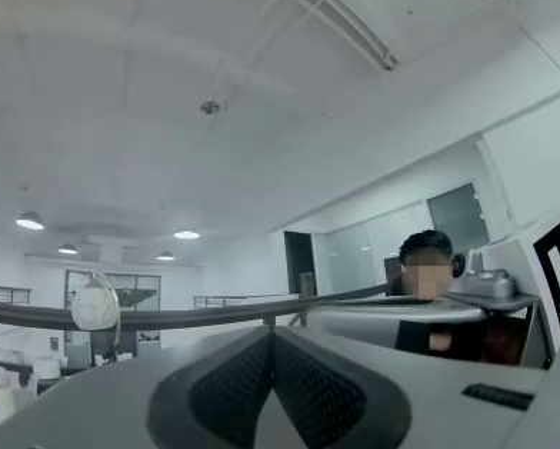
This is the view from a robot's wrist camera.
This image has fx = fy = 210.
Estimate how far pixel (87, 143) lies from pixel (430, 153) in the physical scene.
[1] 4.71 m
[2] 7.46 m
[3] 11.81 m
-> [1]
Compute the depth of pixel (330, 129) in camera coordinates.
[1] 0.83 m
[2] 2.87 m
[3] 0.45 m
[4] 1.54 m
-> [2]
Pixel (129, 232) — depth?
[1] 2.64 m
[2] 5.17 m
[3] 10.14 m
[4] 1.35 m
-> [2]
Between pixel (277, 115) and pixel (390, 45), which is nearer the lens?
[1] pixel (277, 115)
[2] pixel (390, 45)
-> [2]
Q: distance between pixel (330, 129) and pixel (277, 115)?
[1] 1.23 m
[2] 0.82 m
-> [2]
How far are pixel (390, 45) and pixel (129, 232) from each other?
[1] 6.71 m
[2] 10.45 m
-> [1]
